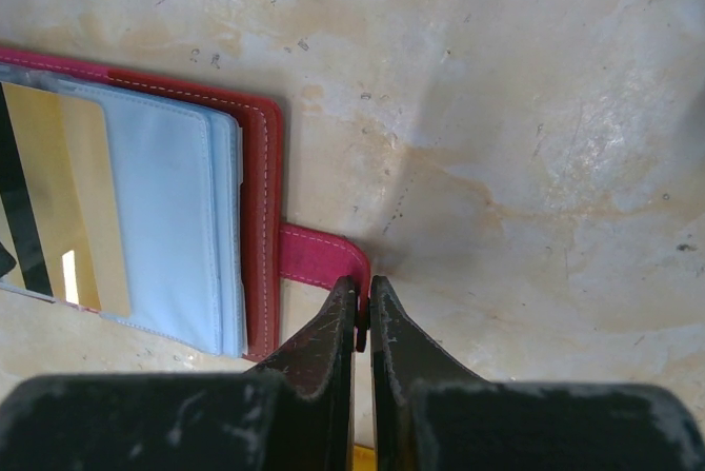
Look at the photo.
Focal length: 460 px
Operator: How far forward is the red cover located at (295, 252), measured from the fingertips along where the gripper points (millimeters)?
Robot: 11 mm
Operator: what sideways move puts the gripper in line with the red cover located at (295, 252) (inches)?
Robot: 0.9 in to the left
